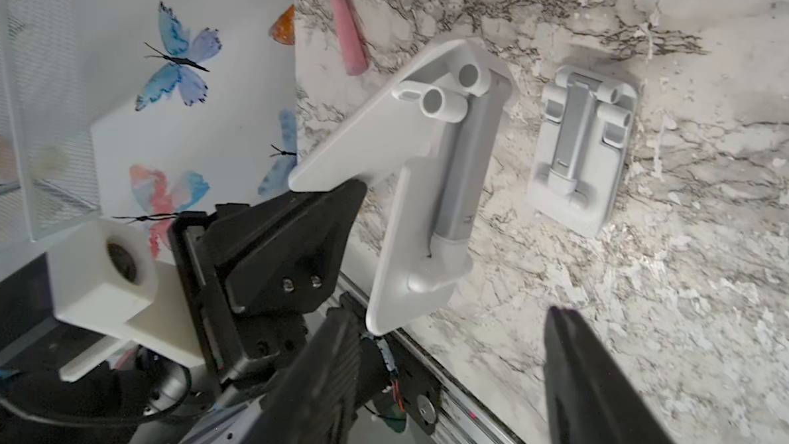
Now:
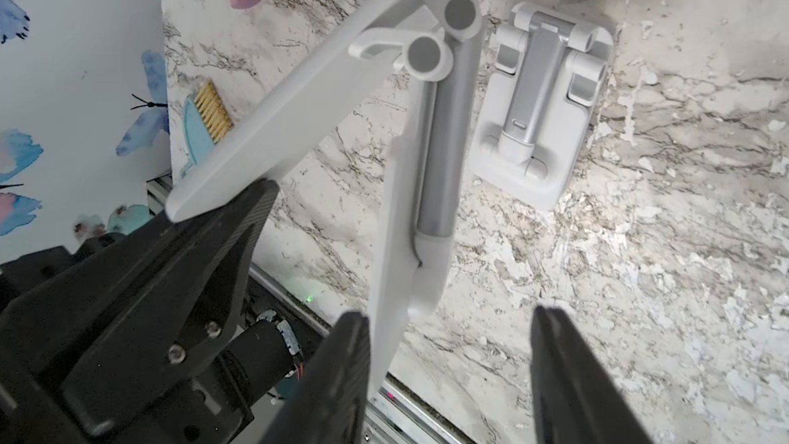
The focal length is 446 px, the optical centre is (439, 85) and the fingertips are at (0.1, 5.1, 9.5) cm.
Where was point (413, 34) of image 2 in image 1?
[429, 86]
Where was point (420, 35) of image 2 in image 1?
[432, 88]
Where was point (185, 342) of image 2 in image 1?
[295, 280]
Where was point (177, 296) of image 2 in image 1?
[293, 244]
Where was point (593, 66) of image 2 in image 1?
[619, 114]
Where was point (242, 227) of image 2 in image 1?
[340, 211]
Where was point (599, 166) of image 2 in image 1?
[636, 200]
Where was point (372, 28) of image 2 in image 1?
[406, 81]
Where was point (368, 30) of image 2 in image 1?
[404, 81]
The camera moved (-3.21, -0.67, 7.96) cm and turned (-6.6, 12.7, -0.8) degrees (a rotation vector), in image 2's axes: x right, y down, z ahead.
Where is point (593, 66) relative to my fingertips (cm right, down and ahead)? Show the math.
Same point in image 1: (619, 114)
Lens distortion: small
Corrected for the turn = (619, 114) rotated by (6.6, -12.7, 0.8) degrees = (512, 64)
Disparity in x = 512 − 593 = -81 px
Pixels from centre = 512 − 439 = 73 px
Depth = (focal length × move right − pixels from centre × move ahead) ÷ disparity = (446 × (-3.21) − 73 × 7.96) ÷ (-81) = (-1431.66 − 581.08) ÷ (-81) = -2012.74 ÷ (-81) = 24.8 cm
Right of the camera = (x − centre x) × depth ÷ focal length = (593 − 439) × 24.8 ÷ 446 = 8.6 cm
Down from the camera = (y − centre y) × depth ÷ focal length = (66 − 85) × 24.8 ÷ 446 = -1.1 cm
From the fingertips = (right, down, depth) − fingertips = (8.6, -1.1, 24.8) − (0.1, 5.1, 9.5) = (8.5, -6.2, 15.3) cm
Would the fingertips close on that exact spot? no
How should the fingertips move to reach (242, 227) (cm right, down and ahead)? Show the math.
Same point in image 1: (340, 211)
Lens distortion: small, but non-square pixels can throw off triangulation
Depth ≈ 15.3 cm
Right of the camera ≈ -6.8 cm
Down from the camera ≈ 4.6 cm
From the fingertips = (right, down, depth) − fingertips = (-6.8, 4.6, 15.3) − (0.1, 5.1, 9.5) = (-6.9, -0.5, 5.8) cm
Would the fingertips close on that exact spot? no
